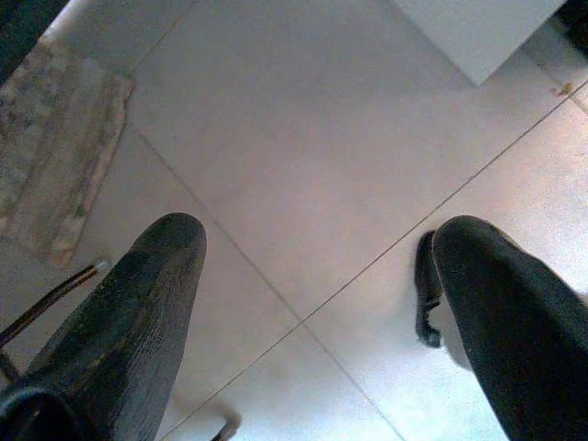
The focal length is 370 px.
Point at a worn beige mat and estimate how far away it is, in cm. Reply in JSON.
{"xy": [55, 156], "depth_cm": 70.5}
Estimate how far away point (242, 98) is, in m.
0.654
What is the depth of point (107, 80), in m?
0.700
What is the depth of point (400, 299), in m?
0.608
